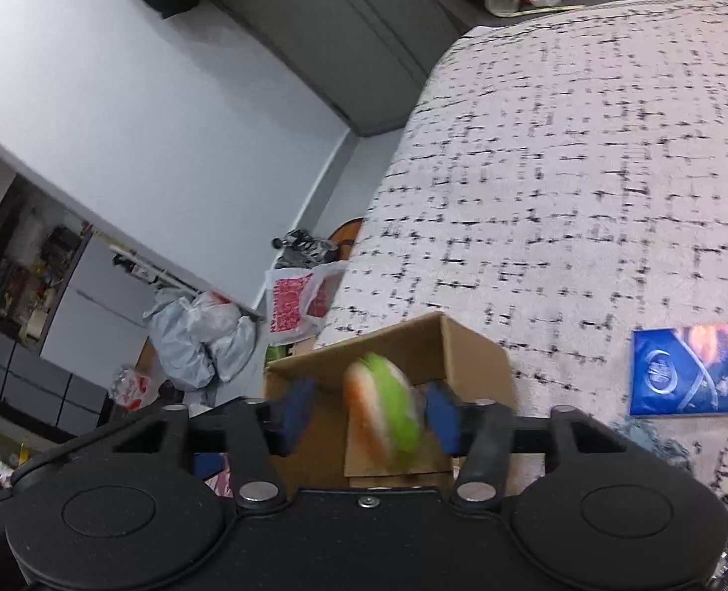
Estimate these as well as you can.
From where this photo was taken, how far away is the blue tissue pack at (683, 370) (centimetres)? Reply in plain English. From the viewpoint of this photo, the blue tissue pack at (683, 370) is 14.2 cm away.
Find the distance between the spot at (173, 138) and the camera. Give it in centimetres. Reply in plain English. The estimated depth of the spot at (173, 138) from the camera is 104.0 cm.
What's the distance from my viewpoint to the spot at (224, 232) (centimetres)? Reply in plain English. From where the picture was taken, the spot at (224, 232) is about 121.9 cm away.
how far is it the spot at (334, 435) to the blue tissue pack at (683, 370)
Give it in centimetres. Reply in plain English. The Euclidean distance from the spot at (334, 435) to the blue tissue pack at (683, 370) measures 26.0 cm.
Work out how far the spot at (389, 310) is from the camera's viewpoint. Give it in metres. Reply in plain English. In camera coordinates, the spot at (389, 310) has a depth of 0.340 m.
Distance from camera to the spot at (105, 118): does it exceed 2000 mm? No.
